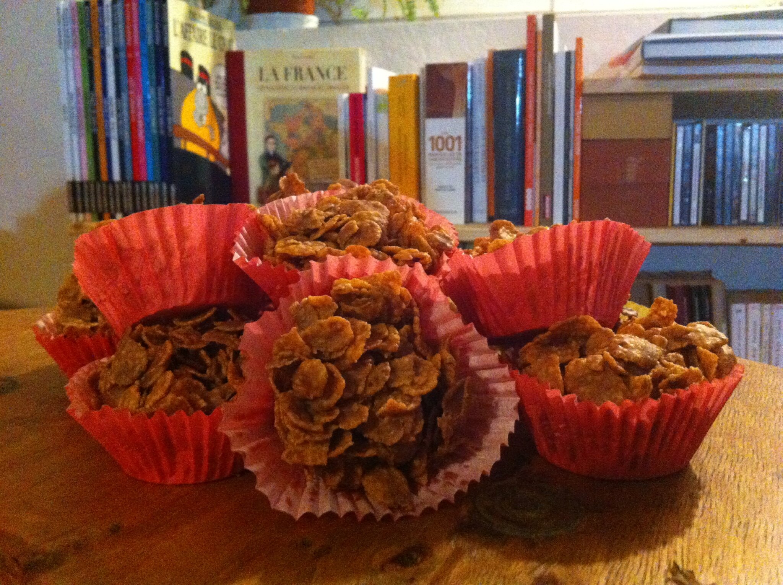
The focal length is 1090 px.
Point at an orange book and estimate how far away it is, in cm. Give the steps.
Position in the image: (578, 123)
Edge pixels: (576, 220), (579, 37)
Size in pixels = sqrt((579 - 576)**2 + (220 - 37)**2) = 183 px
Physical size ~ 24.3 cm
Distance from the camera = focal length * physical size / size in pixels = 1090 * 24.3 / 183 = 144.7 cm
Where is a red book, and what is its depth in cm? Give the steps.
Position in the image: (530, 119)
Edge pixels: (528, 225), (532, 14)
Size in pixels = sqrt((532 - 528)**2 + (225 - 14)**2) = 211 px
Physical size ~ 28.5 cm
Distance from the camera = focal length * physical size / size in pixels = 1090 * 28.5 / 211 = 147.2 cm
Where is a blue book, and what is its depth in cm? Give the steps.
Position in the image: (509, 134)
Edge pixels: (507, 51), (509, 220)
Size in pixels = sqrt((509 - 507)**2 + (220 - 51)**2) = 169 px
Physical size ~ 22.9 cm
Distance from the camera = focal length * physical size / size in pixels = 1090 * 22.9 / 169 = 147.7 cm
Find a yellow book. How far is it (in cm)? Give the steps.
Position in the image: (405, 133)
Edge pixels: (402, 75), (406, 194)
Size in pixels = sqrt((406 - 402)**2 + (194 - 75)**2) = 119 px
Physical size ~ 16.6 cm
Distance from the camera = focal length * physical size / size in pixels = 1090 * 16.6 / 119 = 152.1 cm
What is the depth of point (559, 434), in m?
0.87
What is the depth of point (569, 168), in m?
1.47
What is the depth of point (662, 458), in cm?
86.3
